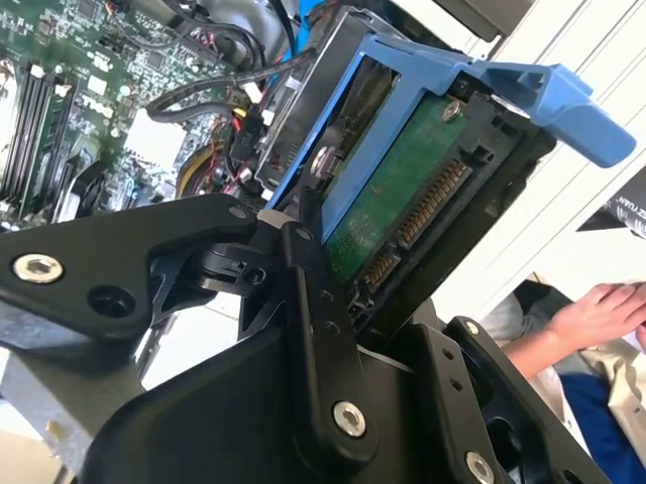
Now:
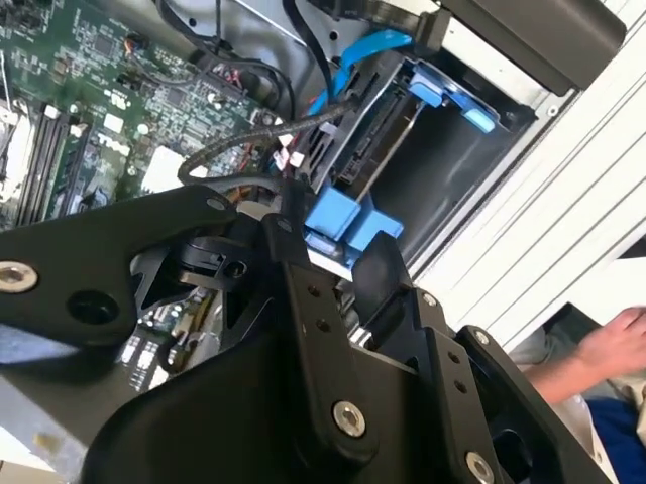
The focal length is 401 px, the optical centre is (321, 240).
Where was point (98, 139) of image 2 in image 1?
[82, 101]
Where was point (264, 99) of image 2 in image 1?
[240, 64]
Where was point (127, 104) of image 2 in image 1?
[110, 66]
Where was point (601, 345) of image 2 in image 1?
[573, 319]
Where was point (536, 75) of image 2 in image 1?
[465, 21]
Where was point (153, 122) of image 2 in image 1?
[135, 85]
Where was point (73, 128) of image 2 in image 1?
[58, 88]
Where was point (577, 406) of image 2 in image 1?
[550, 380]
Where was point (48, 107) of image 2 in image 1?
[34, 66]
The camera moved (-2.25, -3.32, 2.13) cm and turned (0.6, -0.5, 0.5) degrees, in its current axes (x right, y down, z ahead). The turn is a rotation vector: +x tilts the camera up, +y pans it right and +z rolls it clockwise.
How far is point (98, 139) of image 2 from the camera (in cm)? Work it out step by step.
In image 1: (82, 101)
Lens distortion: small
With the camera's turn undone = (82, 101) rotated by (-0.6, 0.5, -0.5) degrees = (86, 108)
Shift in y = 108 − 139 = -31 px
Pixels from centre = 108 − 240 = -132 px
Depth = (focal length × move down − pixels from centre × move ahead) ÷ shift = (401 × (-3.32) − (-132) × 2.13) ÷ (-31) = (-1331.32 − (-281.16)) ÷ (-31) = -1050.16 ÷ (-31) = 33.9 cm
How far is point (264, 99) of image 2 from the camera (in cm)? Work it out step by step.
In image 1: (240, 64)
Lens distortion: small
With the camera's turn undone = (240, 64) rotated by (-0.6, 0.5, -0.5) degrees = (242, 70)
Shift in y = 70 − 99 = -29 px
Pixels from centre = 70 − 240 = -170 px
Depth = (focal length × move down − pixels from centre × move ahead) ÷ shift = (401 × (-3.32) − (-170) × 2.13) ÷ (-29) = (-1331.32 − (-362.1)) ÷ (-29) = -969.22 ÷ (-29) = 33.4 cm
